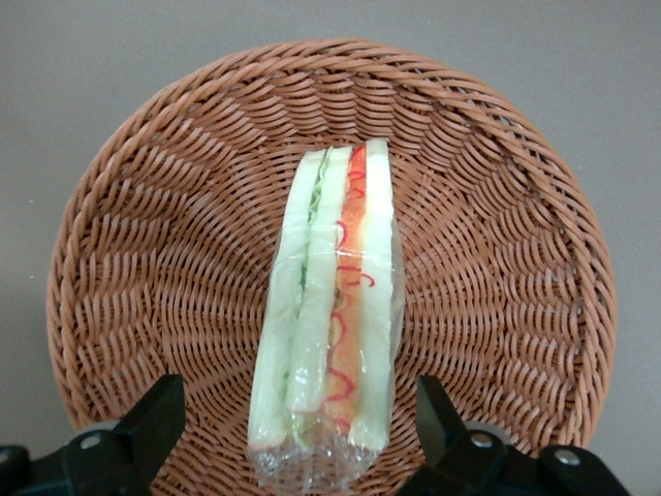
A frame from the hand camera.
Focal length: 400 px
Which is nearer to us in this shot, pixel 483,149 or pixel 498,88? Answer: Pixel 483,149
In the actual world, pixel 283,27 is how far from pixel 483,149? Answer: 142 millimeters
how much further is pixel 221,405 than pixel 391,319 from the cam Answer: 108 millimeters
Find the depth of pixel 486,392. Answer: 243 millimeters
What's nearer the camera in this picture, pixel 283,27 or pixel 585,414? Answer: Pixel 585,414
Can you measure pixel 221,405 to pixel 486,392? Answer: 167 millimeters
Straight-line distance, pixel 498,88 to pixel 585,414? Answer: 186 millimeters
